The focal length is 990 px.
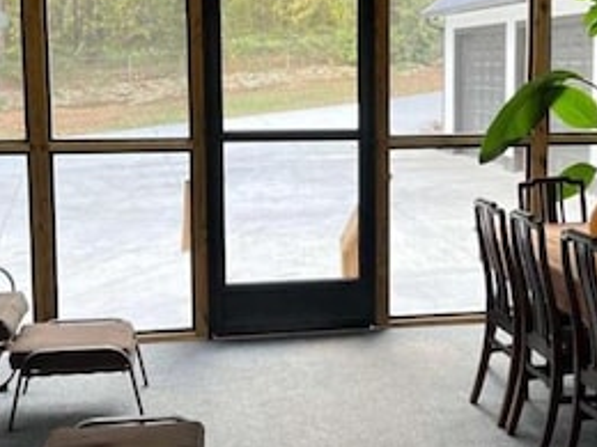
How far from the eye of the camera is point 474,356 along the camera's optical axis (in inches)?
224

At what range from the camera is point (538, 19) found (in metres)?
6.21

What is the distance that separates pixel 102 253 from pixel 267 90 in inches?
55.9

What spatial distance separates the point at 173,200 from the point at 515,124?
2144mm

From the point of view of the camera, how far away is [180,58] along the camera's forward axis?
6.02m

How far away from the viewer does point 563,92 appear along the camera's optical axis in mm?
5502

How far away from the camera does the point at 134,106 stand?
6018 mm

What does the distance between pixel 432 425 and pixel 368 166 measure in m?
2.08

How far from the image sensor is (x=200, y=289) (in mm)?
6208

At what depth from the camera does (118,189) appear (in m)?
6.10

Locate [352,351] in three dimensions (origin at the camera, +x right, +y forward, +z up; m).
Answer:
(0.32, 5.85, -0.75)

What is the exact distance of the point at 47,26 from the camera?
5.89 metres

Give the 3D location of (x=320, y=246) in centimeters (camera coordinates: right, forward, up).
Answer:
(14, 633, -14)

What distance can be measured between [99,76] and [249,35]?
3.01 ft

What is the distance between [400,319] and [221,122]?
172 centimetres

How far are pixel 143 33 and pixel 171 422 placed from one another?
292cm

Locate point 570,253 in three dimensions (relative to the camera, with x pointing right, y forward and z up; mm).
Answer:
(1077, 3851, -118)

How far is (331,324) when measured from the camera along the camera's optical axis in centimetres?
632
